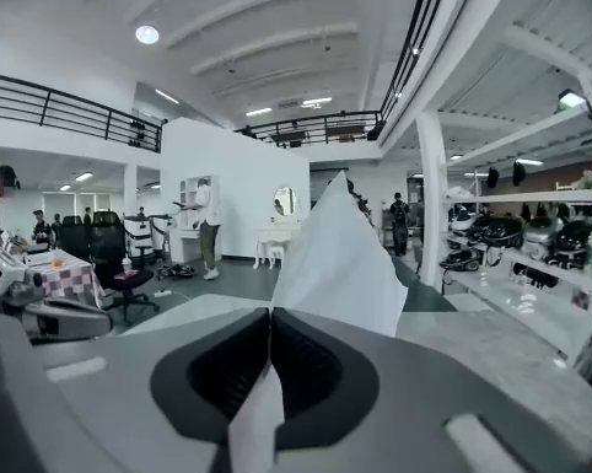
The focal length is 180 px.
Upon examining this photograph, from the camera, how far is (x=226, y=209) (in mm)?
3899

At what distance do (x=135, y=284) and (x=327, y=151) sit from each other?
15.798ft

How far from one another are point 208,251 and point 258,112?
719.9 centimetres

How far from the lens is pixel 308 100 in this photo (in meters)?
6.75

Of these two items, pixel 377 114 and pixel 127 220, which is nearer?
pixel 127 220

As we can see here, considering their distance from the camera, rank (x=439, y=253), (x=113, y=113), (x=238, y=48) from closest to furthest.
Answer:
(x=439, y=253) → (x=113, y=113) → (x=238, y=48)

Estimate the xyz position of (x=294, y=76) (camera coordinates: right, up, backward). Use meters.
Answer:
(0.091, 5.893, -5.507)

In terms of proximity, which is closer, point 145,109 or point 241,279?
point 241,279

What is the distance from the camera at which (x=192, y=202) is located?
12.925 ft

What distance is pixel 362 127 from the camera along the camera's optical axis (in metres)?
4.58

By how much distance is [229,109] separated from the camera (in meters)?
7.00

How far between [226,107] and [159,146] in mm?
4115

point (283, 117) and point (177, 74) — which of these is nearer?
point (177, 74)

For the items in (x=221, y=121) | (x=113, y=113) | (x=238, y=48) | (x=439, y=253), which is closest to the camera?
(x=439, y=253)

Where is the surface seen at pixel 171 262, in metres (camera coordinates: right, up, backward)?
(-2.693, -0.613, -3.520)

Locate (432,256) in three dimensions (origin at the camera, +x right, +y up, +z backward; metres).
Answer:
(1.839, -0.288, -2.258)

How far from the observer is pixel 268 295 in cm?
235.1

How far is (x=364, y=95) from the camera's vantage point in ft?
17.84

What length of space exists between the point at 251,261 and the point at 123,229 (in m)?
2.62

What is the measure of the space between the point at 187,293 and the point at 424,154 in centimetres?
378.0

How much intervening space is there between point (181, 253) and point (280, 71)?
21.997 feet

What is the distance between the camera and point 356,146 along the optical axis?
14.542 feet

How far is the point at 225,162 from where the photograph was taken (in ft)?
12.14
